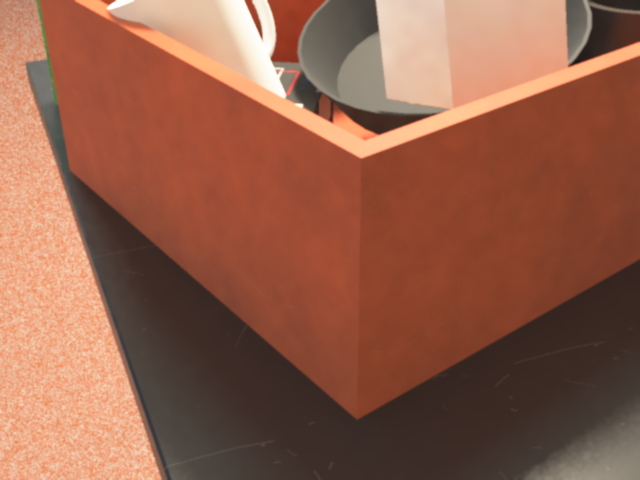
**Point (x=172, y=37) and point (x=582, y=56): distance?
a. 36.3cm
b. 128.0cm
c. 68.2cm
d. 19.3cm**
a

**How far back from the lens is point (x=361, y=50)?
a. 120.7cm
b. 79.3cm**
b

**Who's farther from the camera here, point (x=346, y=181) or point (x=172, y=37)?
a. point (x=346, y=181)
b. point (x=172, y=37)**
b

**I need to know if point (x=632, y=15) is closer than 100cm to the camera.
a. Yes
b. No**
a

**What distance separates point (x=89, y=4) from the camera?
a. 109.1cm
b. 21.0cm
c. 63.0cm
d. 36.4cm**
c

**In this picture, how far from the camera is point (x=634, y=160)?
a. 58.2cm
b. 27.3cm**
a

